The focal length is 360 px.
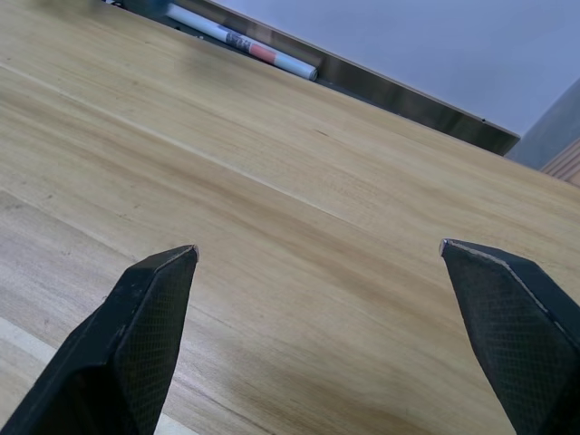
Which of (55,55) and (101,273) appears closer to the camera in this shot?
(101,273)

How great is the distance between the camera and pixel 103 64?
0.948 ft

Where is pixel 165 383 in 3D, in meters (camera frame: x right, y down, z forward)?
(-0.028, 0.037, 0.077)

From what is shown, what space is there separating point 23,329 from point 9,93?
19.2cm

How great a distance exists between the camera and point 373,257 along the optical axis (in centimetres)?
21.9

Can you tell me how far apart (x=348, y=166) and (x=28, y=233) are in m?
0.209

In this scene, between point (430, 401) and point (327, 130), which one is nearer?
point (430, 401)

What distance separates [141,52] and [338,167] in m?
0.198

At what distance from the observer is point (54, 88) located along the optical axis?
10.73 inches

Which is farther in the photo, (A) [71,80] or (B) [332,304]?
(A) [71,80]

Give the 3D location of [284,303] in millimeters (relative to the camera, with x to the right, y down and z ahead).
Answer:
(-4, 49, 199)

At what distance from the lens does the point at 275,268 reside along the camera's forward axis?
0.210m

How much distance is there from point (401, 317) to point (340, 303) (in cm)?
3.5

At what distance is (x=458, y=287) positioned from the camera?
0.096 m

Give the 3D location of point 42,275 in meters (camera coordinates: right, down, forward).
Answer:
(-0.139, 0.033, 0.195)

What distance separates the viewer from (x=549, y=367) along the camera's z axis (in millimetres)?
62

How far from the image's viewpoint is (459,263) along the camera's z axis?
0.095 m

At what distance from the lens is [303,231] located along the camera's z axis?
0.225 m

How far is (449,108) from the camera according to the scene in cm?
107.4

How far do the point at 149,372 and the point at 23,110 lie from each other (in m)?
0.280

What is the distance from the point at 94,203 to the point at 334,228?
15.4 cm
